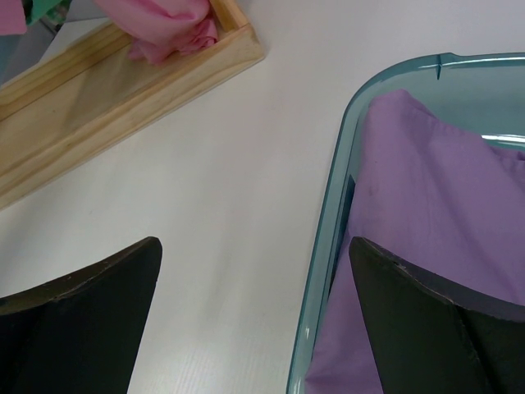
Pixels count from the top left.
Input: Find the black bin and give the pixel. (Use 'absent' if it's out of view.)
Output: absent
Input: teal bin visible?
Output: Yes
